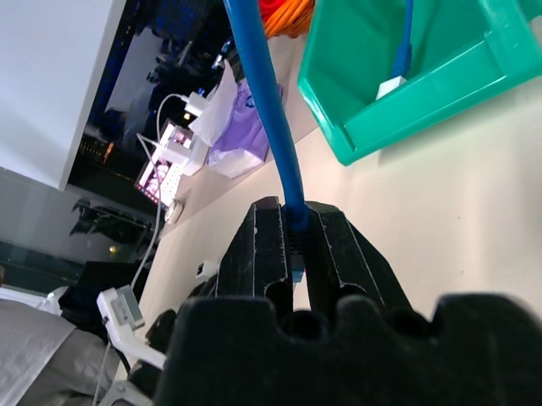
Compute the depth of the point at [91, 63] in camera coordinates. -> It's roughly 86.3cm from the lens.
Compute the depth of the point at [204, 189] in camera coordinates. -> It's roughly 57.8cm from the lens.
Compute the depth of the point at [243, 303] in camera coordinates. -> It's roughly 6.0cm from the lens.
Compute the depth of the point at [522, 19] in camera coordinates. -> It's roughly 13.0cm from the lens.
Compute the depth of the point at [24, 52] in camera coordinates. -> It's roughly 83.8cm from the lens.
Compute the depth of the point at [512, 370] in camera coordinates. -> It's roughly 4.7cm from the lens.
